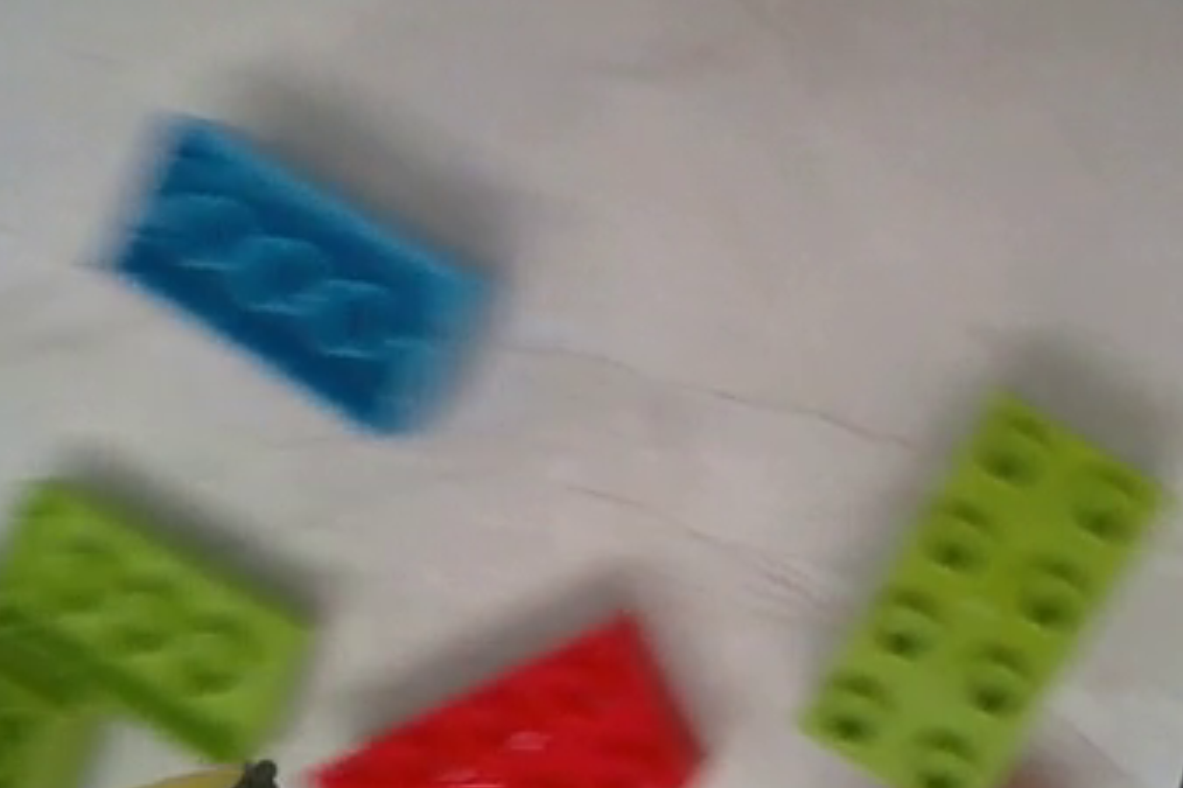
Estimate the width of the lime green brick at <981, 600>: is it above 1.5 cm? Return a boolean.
true

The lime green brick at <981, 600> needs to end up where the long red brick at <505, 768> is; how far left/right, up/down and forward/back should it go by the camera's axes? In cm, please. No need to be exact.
left: 8 cm, down: 3 cm, forward: 2 cm

